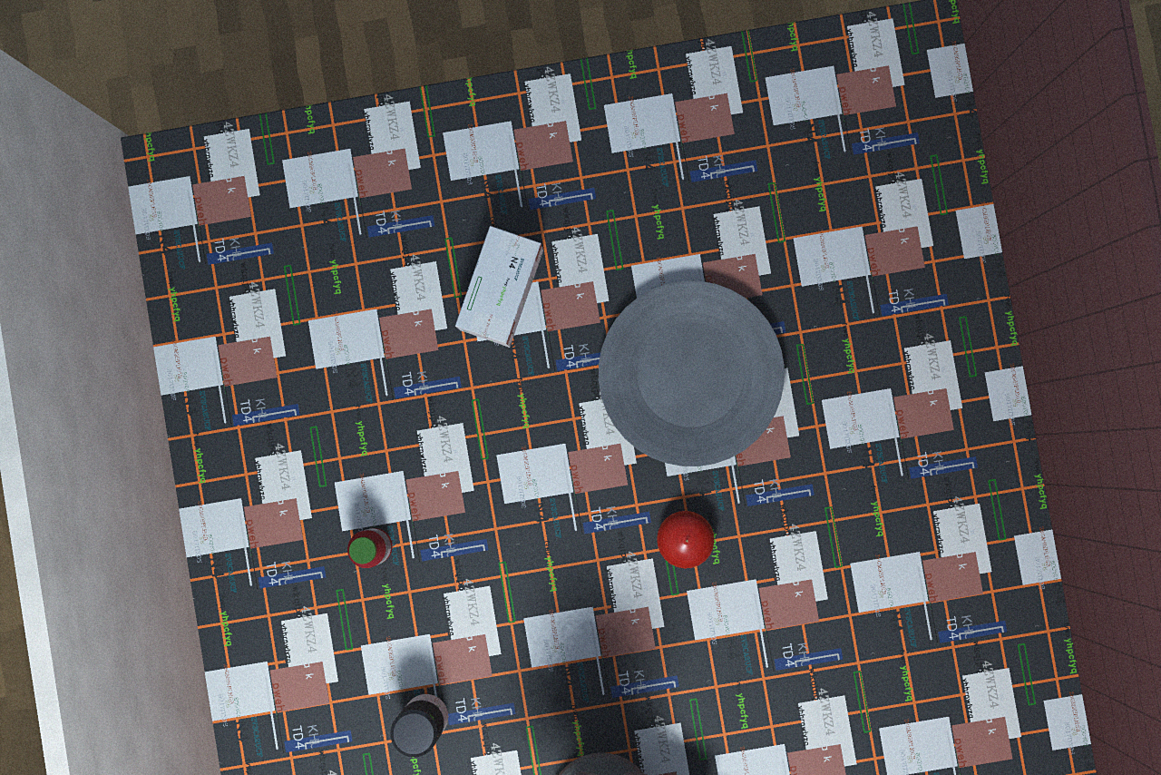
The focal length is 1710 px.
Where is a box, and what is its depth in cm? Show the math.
Pixel: (500, 286)
Edge pixels: (482, 337), (517, 235)
Apparent span = sqrt((517 - 482)^2 + (337 - 235)^2) = 108 px
Actual span: about 12.6 cm
Depth = focal length * actual span / apparent span = 1710 * 12.6 / 108 = 199.5 cm
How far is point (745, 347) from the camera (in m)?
2.04
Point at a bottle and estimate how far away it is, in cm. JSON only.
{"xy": [369, 547], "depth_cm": 195.1}
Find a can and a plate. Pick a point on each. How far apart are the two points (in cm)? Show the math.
Can: at (419, 725), depth: about 190.7 cm
Plate: at (691, 373), depth: about 204.8 cm
Offset in the image plane: about 50.2 cm
Depth offset = 204.8 - 190.7 = 14.1 cm
Total distance = sqrt(offset in the image plane^2 + depth offset^2) = sqrt(50.2^2 + 14.1^2) = 52.1 cm
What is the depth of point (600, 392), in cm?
205.3
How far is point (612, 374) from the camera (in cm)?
203.7
